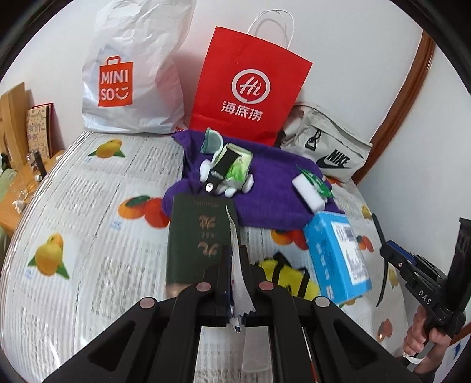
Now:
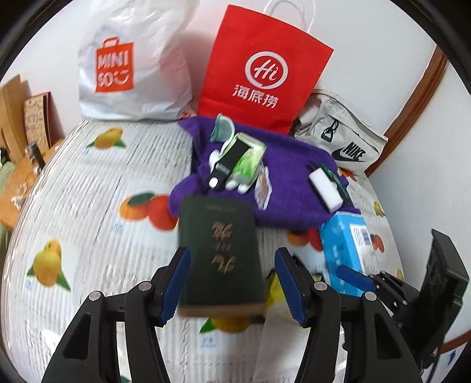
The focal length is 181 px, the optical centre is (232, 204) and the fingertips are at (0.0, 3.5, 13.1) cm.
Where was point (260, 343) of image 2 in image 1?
[245, 332]
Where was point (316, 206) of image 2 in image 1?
[298, 207]
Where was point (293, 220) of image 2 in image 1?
[276, 219]
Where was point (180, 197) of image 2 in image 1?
[171, 198]
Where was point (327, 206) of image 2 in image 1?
[309, 207]
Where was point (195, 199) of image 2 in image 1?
[184, 197]
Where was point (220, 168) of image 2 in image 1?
[214, 174]
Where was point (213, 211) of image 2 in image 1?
[199, 206]
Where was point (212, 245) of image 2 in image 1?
[198, 234]
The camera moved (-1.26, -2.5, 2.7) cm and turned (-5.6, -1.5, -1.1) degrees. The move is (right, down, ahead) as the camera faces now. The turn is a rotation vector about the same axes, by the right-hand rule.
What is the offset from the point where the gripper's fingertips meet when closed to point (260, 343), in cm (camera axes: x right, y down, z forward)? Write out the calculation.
Same point in image 1: (245, 332)
Lens distortion: too large to triangulate
Depth by eye ≈ 16.8 cm
Right of the camera ≈ 3.3 cm
Down from the camera ≈ 16.5 cm
From the fingertips = (right, down, depth) − fingertips = (3.3, 16.5, 16.8) − (0.0, 3.5, 13.1) = (3.3, 13.0, 3.7) cm
Would the fingertips close on that exact spot? no
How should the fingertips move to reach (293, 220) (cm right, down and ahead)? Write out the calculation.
Same point in image 1: (276, 219)
Lens distortion: small
Corrected for the turn = (276, 219) rotated by (5.6, 1.5, 1.1) degrees = (281, 202)
Disparity in y = 202 − 220 = -18 px
Pixels from centre = 202 − 204 = -2 px
Depth = (focal length × move down − pixels from centre × move ahead) ÷ disparity = (181 × (-2.5) − (-2) × 2.7) ÷ (-18) = (-452.5 − (-5.4)) ÷ (-18) = -447.1 ÷ (-18) = 24.8 cm
Right of the camera ≈ 8.8 cm
Down from the camera ≈ 2.2 cm
From the fingertips = (right, down, depth) − fingertips = (8.8, 2.2, 24.8) − (0.0, 3.5, 13.1) = (8.8, -1.3, 11.7) cm
Would the fingertips close on that exact spot? no
